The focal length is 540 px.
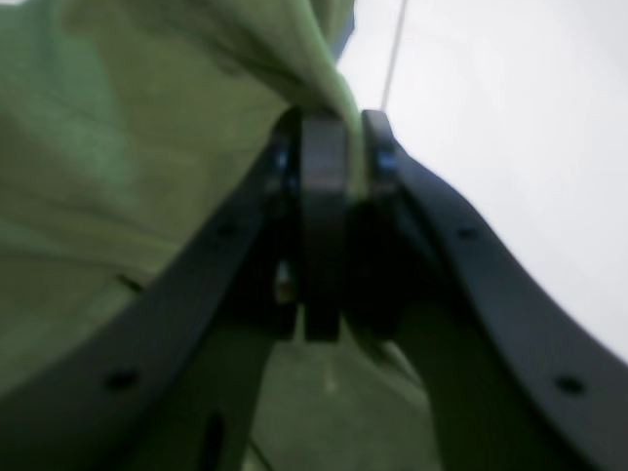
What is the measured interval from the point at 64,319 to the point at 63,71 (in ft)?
0.251

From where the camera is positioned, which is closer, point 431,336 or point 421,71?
point 431,336

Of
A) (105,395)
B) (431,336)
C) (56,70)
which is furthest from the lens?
(56,70)

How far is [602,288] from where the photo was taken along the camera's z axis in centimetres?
18.7

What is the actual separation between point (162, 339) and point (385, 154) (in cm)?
5.3

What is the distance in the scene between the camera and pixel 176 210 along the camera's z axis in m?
0.160

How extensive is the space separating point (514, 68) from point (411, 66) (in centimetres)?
3.6

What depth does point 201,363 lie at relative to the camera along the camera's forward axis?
66 mm

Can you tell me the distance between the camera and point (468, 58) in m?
0.180

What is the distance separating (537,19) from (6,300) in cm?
20.0

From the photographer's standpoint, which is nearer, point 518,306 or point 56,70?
point 518,306

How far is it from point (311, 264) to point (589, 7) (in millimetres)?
151

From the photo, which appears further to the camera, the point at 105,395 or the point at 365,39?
the point at 365,39

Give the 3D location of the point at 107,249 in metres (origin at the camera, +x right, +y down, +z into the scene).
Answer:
(-0.062, 0.004, 0.166)

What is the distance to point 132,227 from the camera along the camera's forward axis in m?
0.162

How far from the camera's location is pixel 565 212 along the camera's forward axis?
18.4 cm

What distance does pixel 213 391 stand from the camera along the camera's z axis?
7.1cm

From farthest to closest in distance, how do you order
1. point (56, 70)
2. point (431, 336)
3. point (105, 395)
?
1. point (56, 70)
2. point (431, 336)
3. point (105, 395)

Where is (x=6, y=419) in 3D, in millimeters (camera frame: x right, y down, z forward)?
(-30, 18, 55)

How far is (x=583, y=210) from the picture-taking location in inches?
7.23

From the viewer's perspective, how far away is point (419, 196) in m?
0.089

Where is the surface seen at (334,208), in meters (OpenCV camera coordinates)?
(0.004, -0.005, 0.091)
